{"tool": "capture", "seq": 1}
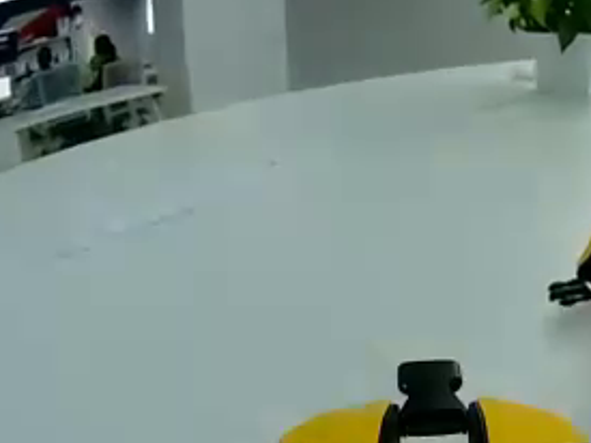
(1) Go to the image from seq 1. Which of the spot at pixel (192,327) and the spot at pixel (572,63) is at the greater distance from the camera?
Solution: the spot at pixel (572,63)
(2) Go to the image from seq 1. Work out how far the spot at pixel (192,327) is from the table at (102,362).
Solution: About 0.057 m, straight-line.
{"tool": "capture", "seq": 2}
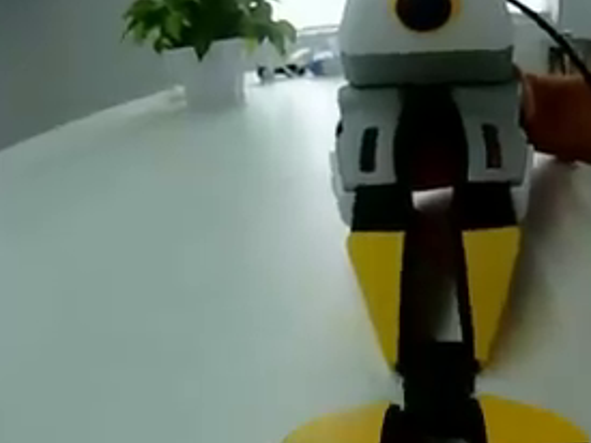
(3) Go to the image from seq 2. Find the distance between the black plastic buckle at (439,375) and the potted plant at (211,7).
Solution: Close to 0.828 m.
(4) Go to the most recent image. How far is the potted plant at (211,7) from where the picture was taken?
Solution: 0.797 m, roughly.
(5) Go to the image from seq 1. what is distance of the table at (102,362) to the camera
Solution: I'd say 0.227 m.
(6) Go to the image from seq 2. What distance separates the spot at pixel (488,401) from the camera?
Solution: Maybe 0.099 m.
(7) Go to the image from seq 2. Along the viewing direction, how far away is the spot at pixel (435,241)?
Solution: Roughly 0.232 m.
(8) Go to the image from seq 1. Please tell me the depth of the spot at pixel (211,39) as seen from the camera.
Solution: I'd estimate 2.431 m.
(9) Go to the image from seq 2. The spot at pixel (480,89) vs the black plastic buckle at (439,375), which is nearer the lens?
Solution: I'd say the black plastic buckle at (439,375).
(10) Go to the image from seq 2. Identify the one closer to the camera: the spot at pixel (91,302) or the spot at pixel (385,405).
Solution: Closer: the spot at pixel (385,405)
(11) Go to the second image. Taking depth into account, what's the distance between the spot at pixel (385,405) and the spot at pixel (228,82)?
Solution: About 0.861 m, straight-line.
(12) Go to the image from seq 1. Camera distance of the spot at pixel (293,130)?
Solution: That's 0.683 m.
